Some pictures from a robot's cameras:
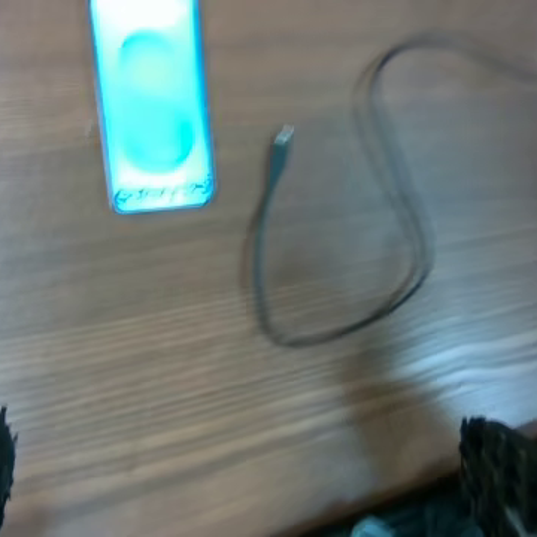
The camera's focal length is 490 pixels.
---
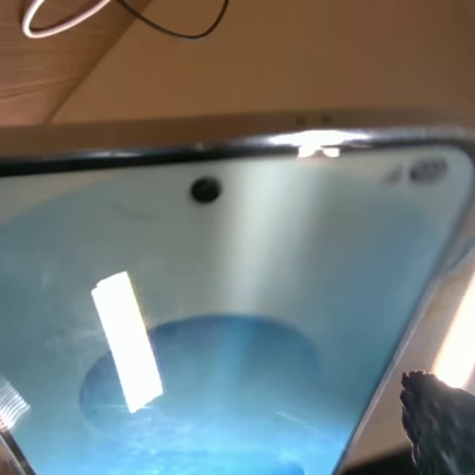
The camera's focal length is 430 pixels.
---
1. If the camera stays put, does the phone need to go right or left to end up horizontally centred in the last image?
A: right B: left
A
